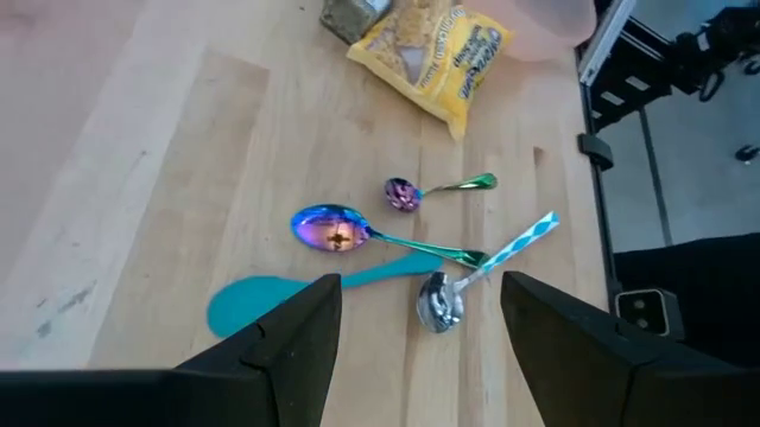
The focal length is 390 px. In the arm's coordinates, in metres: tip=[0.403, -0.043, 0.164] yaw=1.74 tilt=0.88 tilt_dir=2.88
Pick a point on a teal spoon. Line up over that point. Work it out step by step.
Teal spoon: at (252, 295)
Spot straight below the gripper: (283, 344)
Gap right in the image ≈ -0.024 m
Gap up in the image ≈ 0.025 m
Image right, in the arm's axes = (cos(yaw), sin(yaw)) = (cos(1.74), sin(1.74)) = (-0.168, 0.986)
Image up, in the arm's axes = (-sin(yaw), cos(yaw)) = (-0.986, -0.168)
Move = gap right × image right + gap up × image up = -0.024 × (-0.168, 0.986) + 0.025 × (-0.986, -0.168) = (-0.021, -0.028) m
Goal = tip + move = (0.403, -0.043) + (-0.021, -0.028) = (0.382, -0.071) m
Distance to move = √((-0.021)² + (-0.028)²) = 0.035 m
Lined up before the move (within 0.02 m)? 0.035 ≥ 0.02, so no
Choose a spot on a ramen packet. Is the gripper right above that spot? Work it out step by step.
Ramen packet: at (431, 46)
Spot straight below the gripper: (283, 344)
Gap right in the image ≈ 0.087 m
Gap up in the image ≈ 0.244 m
Image right, in the arm's axes = (cos(yaw), sin(yaw)) = (cos(1.74), sin(1.74)) = (-0.168, 0.986)
Image up, in the arm's axes = (-sin(yaw), cos(yaw)) = (-0.986, -0.168)
Move = gap right × image right + gap up × image up = 0.087 × (-0.168, 0.986) + 0.244 × (-0.986, -0.168) = (-0.255, 0.045) m
Goal = tip + move = (0.403, -0.043) + (-0.255, 0.045) = (0.148, 0.002) m
Distance to move = √((-0.255)² + 0.045²) = 0.259 m
Lined up (within 0.02 m)? 0.259 ≥ 0.02, so no
